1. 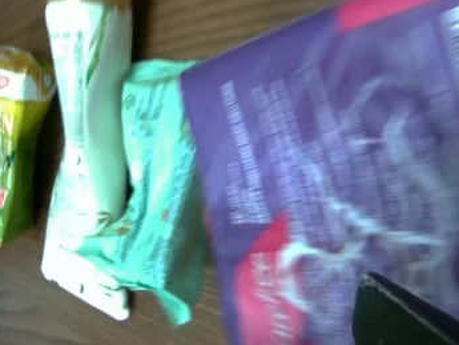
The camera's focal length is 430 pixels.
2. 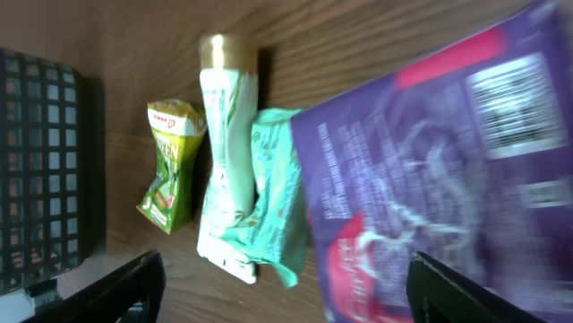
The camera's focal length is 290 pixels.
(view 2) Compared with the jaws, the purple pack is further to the right in the image.
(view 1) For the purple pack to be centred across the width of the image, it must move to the left.
